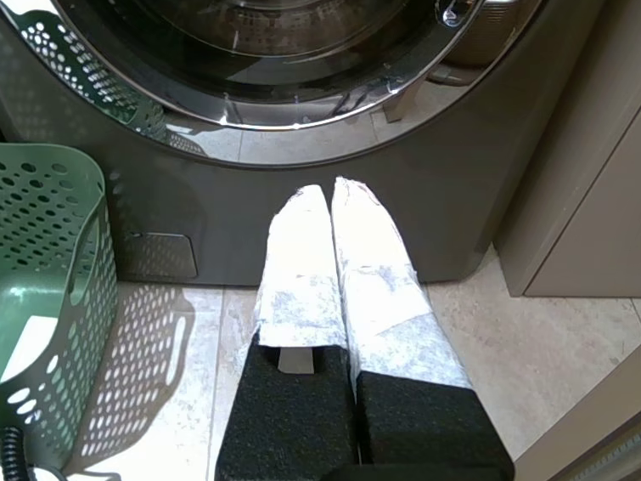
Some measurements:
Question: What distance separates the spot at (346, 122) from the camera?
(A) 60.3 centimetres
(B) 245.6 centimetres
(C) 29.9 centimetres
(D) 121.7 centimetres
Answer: A

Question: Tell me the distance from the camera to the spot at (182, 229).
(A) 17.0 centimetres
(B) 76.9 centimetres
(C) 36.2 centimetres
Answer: B

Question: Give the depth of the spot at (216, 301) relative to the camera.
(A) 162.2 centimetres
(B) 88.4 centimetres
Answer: B

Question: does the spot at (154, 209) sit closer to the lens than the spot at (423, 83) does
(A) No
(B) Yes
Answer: A

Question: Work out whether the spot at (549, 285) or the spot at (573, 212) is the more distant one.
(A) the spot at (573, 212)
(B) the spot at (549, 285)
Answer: B

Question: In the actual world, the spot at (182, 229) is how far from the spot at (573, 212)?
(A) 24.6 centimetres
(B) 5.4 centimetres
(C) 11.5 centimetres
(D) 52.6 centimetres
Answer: D

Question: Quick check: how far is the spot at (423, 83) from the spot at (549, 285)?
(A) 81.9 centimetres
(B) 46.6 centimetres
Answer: B

